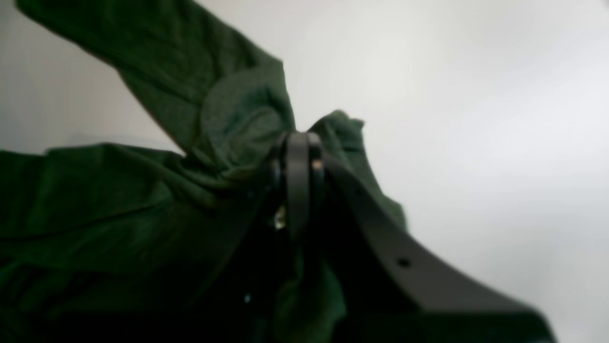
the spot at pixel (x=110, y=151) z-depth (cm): 19
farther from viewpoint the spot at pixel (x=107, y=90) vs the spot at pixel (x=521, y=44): spot at pixel (x=107, y=90)
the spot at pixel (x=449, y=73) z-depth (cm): 19
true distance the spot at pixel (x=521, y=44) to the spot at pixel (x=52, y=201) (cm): 35
